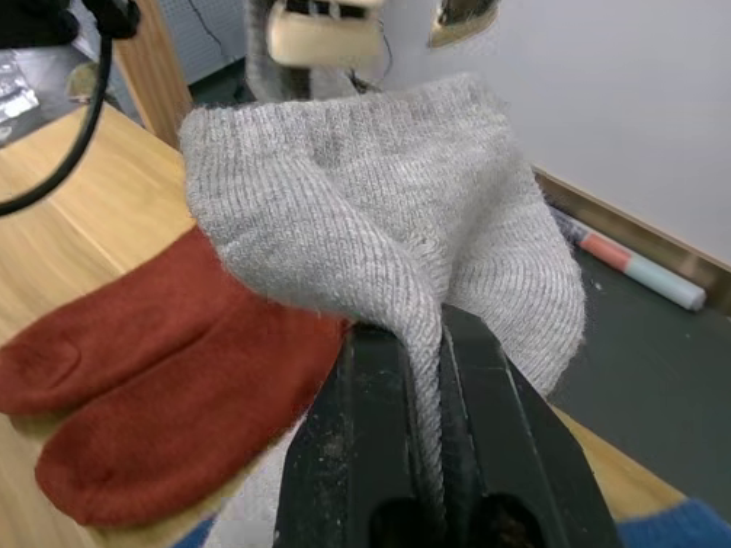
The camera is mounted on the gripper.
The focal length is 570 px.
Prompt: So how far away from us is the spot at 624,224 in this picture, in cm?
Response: That's 110.8 centimeters.

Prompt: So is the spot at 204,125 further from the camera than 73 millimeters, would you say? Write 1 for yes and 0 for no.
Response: 1

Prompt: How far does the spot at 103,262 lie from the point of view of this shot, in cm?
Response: Roughly 38.0 centimeters from the viewpoint.

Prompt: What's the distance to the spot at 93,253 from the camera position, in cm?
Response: Looks like 38.6 centimeters.

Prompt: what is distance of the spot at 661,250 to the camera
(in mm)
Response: Maybe 1076 millimeters.

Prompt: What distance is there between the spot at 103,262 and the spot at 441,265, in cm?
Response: The distance is about 33.8 centimeters.

